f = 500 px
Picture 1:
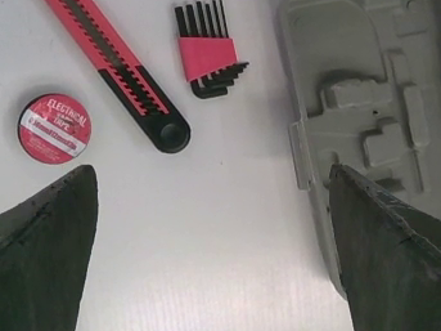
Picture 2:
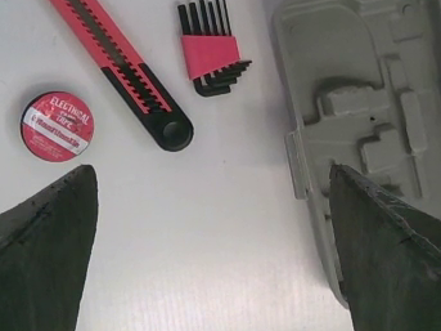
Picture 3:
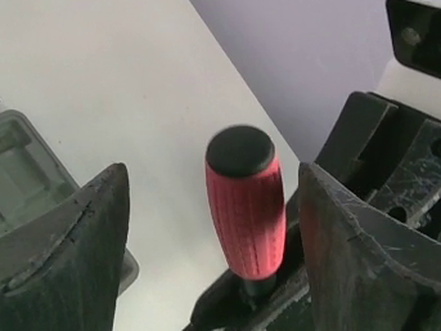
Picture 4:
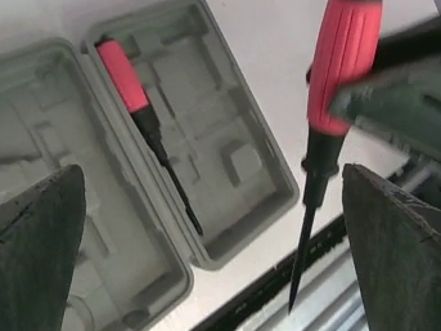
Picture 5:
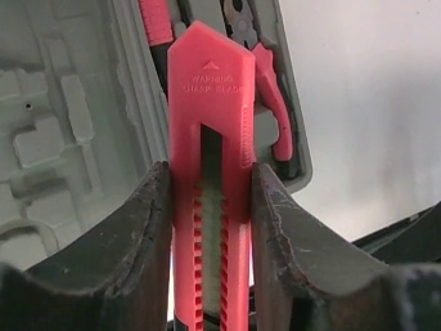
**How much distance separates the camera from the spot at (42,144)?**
291 mm

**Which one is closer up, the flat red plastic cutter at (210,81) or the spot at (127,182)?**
The flat red plastic cutter at (210,81)

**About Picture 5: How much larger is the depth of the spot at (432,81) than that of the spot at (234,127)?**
391 mm

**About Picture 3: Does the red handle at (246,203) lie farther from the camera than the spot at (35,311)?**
Yes

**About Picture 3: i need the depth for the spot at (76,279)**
96 mm

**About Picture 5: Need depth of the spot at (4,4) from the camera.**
278 mm

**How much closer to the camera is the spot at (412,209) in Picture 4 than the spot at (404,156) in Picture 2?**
227 mm

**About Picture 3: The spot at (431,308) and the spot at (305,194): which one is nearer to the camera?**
The spot at (431,308)

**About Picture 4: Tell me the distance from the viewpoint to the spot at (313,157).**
207 mm

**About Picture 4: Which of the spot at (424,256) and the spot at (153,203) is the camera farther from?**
The spot at (153,203)

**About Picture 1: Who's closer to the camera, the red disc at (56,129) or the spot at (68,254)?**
The spot at (68,254)

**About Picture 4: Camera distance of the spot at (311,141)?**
204 mm

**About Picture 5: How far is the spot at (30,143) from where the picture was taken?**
287 mm

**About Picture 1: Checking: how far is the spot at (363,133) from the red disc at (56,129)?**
195 mm

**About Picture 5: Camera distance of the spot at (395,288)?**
38 mm

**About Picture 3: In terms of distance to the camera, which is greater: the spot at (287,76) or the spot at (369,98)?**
The spot at (287,76)

